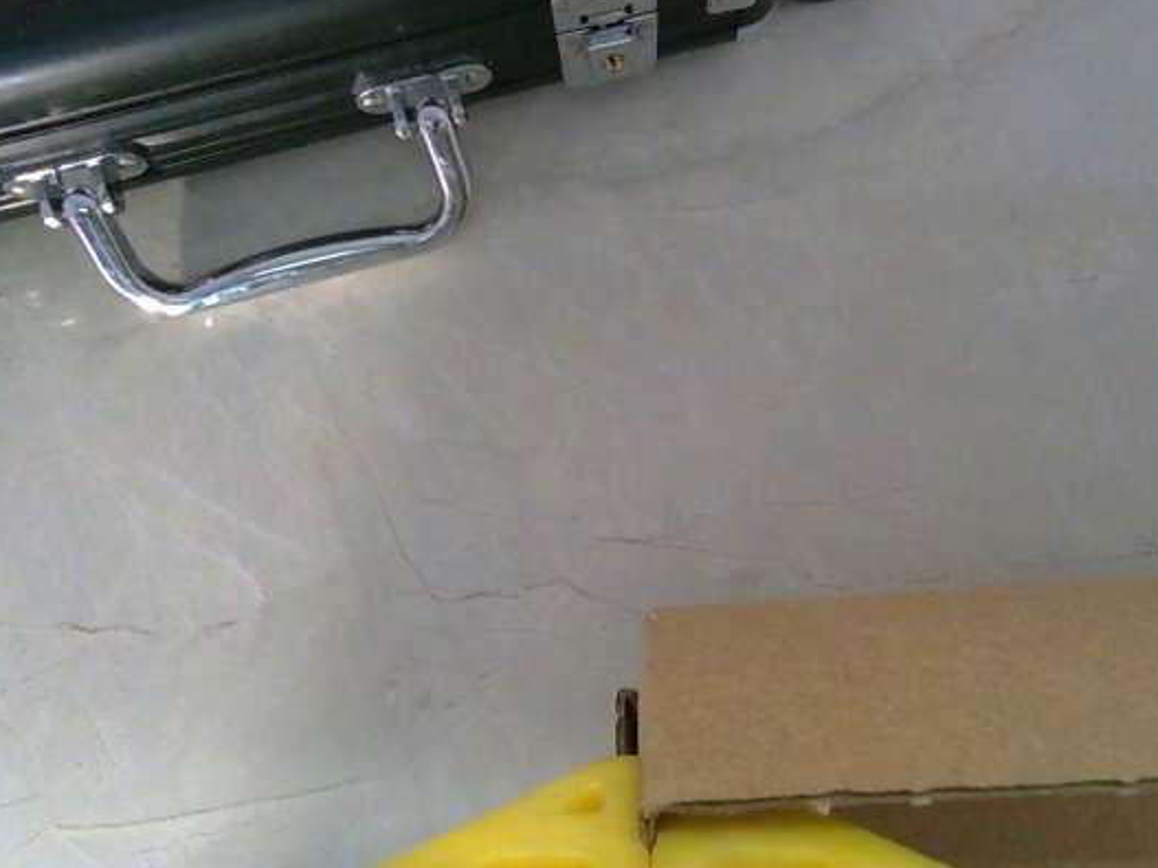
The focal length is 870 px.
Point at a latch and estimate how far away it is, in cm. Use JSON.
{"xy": [603, 14], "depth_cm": 21.7}
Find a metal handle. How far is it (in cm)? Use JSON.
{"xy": [75, 196], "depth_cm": 22.2}
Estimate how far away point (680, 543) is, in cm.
24.0
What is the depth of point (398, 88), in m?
0.22
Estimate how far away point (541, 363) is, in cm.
24.7
